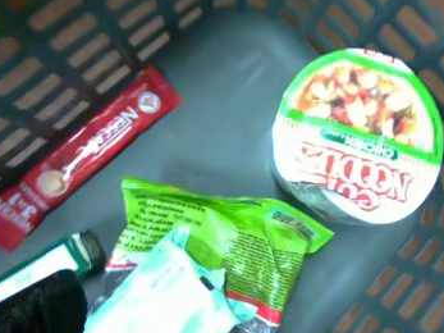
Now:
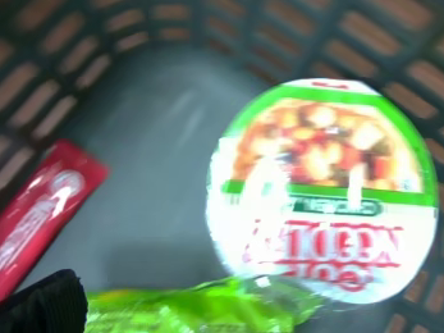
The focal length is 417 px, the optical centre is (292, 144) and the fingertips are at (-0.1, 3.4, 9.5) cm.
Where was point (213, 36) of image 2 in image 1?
[289, 9]
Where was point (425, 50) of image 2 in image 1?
out of view
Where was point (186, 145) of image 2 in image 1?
[246, 92]
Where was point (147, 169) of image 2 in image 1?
[211, 106]
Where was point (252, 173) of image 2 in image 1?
[309, 108]
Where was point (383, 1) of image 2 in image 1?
[431, 2]
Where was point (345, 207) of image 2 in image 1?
[371, 148]
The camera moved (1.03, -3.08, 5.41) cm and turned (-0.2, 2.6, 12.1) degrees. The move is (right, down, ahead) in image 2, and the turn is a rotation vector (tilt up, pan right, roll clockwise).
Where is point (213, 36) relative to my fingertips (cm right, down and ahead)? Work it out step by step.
Same point in image 1: (289, 9)
Lens distortion: small
Without the rotation = (289, 9) rotated by (0.2, -2.6, -12.1) degrees = (242, 13)
Disparity in x = 242 - 213 = 29 px
Pixels from centre = 242 - 292 = -50 px
Depth = (focal length * move right - pixels from centre * move ahead) / disparity = (417 * 1.03 - (-50) * 5.41) / 29 = (429.51 - (-270.5)) / 29 = 700.01 / 29 = 24.1 cm
Right of the camera = (x - centre x) * depth / focal length = (213 - 292) * 24.1 / 417 = -4.6 cm
Down from the camera = (y - centre y) * depth / focal length = (36 - 144) * 24.1 / 417 = -6.2 cm
From the fingertips = (right, down, depth) - fingertips = (-4.6, -6.2, 24.1) - (-0.1, 3.4, 9.5) = (-4.5, -9.6, 14.6) cm
Between the fingers? no
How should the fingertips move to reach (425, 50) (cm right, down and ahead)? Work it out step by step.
Same point in image 1: out of view, so can't triangulate
Estimated depth ~ 16.3 cm
Right of the camera = (x - centre x) * depth / focal length = (425 - 292) * 16.3 / 417 = 5.2 cm
Down from the camera = (y - centre y) * depth / focal length = (50 - 144) * 16.3 / 417 = -3.7 cm
From the fingertips = (right, down, depth) - fingertips = (5.2, -3.7, 16.3) - (-0.1, 3.4, 9.5) = (5.3, -7.1, 6.8) cm
Between the fingers? no
